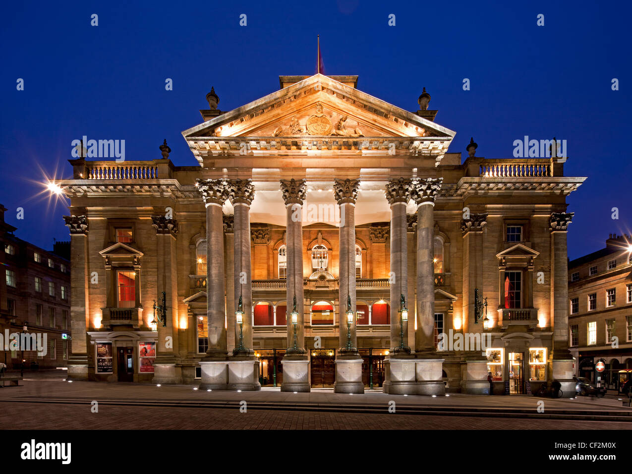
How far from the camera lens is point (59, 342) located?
65.3 metres

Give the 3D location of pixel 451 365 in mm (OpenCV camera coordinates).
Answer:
(10237, 9686, 33545)

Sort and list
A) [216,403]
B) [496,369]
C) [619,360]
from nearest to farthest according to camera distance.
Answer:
[216,403] < [496,369] < [619,360]

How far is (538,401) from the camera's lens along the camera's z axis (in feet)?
81.5

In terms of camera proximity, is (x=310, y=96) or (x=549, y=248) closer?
(x=310, y=96)

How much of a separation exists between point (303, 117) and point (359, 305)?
16370mm

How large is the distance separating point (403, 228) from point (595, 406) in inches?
566

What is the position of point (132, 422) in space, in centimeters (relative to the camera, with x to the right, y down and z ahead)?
(-645, 649, 1566)

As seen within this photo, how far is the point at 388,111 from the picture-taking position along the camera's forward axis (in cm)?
2937

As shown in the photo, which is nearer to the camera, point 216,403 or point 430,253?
point 216,403

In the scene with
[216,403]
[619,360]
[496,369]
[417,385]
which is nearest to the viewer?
[216,403]

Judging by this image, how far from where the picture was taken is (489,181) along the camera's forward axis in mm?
34338

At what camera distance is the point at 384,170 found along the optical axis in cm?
3012

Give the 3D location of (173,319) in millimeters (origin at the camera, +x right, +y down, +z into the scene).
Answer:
(-10989, 6368, 34495)

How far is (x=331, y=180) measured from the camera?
30.4 metres

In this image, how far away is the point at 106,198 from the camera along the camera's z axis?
116 ft

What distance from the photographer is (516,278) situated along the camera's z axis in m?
35.5

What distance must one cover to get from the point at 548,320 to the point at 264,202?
23.8 meters

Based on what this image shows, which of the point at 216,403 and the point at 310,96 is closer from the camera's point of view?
the point at 216,403

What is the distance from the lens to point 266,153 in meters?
30.0

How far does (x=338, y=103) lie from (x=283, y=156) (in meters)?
5.10

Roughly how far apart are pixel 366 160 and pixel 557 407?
18012mm

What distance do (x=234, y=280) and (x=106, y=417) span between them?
1298 centimetres
